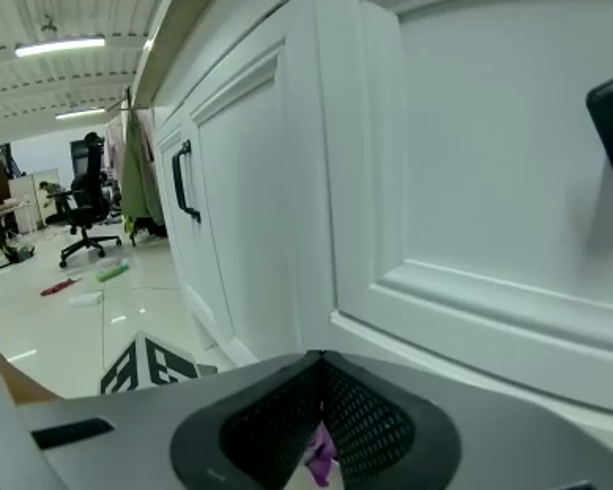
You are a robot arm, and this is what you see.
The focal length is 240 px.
1. Identify whichever of pixel (514, 312) and pixel (226, 337) lies farther from the camera.
pixel (226, 337)
2. Identify whichever of pixel (412, 177) and pixel (286, 118) lies farther from the camera.
pixel (286, 118)
3. Identify whichever of pixel (177, 235) and pixel (197, 211) lies farther from the camera.
pixel (177, 235)
4. what depth is pixel (248, 155) at
Use cm. Number only.
21.0
